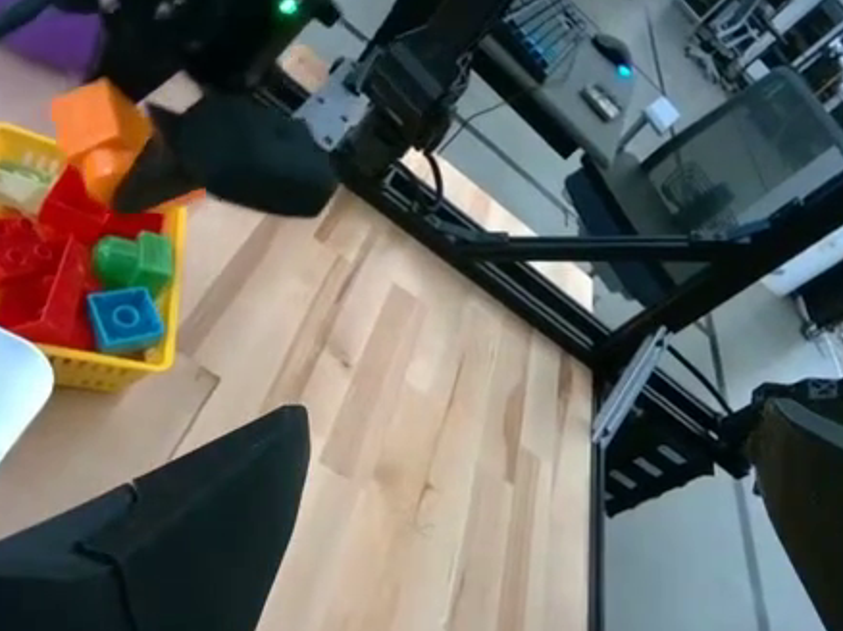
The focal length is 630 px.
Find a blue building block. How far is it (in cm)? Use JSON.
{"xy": [127, 324], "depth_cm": 34.7}
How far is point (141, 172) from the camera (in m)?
0.289
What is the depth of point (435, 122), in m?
0.594
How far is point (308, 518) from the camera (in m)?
0.420
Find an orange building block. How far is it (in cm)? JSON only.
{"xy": [102, 122], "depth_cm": 30.0}
